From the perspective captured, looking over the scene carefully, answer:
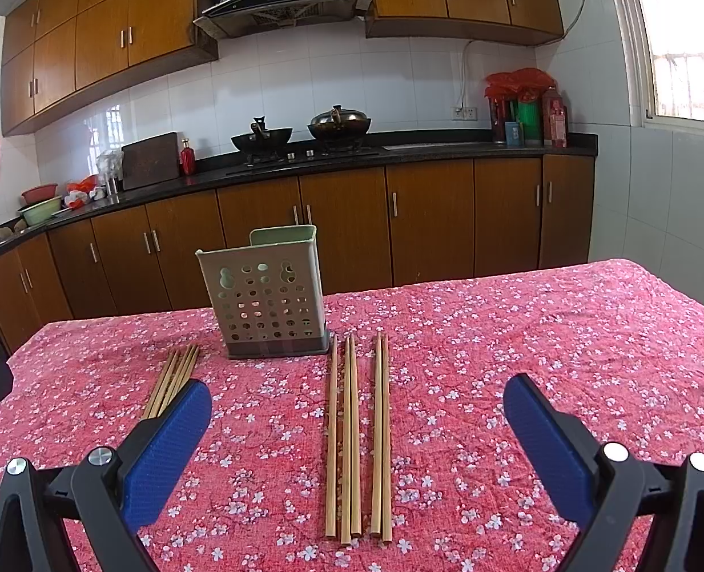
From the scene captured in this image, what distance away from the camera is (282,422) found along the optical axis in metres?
0.317

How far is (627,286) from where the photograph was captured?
0.484 meters

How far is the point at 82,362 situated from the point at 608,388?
69.3cm

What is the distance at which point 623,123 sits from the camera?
1.205 meters

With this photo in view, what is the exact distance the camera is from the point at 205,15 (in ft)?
4.053

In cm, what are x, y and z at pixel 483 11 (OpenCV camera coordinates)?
(69.6, -145.7, 135.6)

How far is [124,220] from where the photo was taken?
1487 mm

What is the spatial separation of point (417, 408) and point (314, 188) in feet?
4.365

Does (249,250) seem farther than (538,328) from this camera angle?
No

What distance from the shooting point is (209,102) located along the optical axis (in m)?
1.812

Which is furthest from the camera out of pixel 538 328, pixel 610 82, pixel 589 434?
pixel 610 82

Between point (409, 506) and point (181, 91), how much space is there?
2.339 meters

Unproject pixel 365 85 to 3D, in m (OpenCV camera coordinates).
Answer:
(0.073, -1.179, 1.846)

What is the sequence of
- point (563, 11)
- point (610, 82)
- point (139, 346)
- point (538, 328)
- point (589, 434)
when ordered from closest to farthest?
point (589, 434) < point (538, 328) < point (139, 346) < point (610, 82) < point (563, 11)

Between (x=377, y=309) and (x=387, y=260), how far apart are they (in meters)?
1.173

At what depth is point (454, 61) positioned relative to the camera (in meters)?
1.796

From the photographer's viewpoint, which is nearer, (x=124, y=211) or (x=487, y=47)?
(x=124, y=211)

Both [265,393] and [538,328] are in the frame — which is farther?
[538,328]

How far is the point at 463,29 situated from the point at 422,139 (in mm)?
744

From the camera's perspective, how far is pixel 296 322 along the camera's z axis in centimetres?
40.8

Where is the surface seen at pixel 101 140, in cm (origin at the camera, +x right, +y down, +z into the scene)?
(-172.5, -98.3, 182.0)

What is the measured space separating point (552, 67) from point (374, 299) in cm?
213.6

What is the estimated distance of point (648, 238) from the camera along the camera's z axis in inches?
47.82
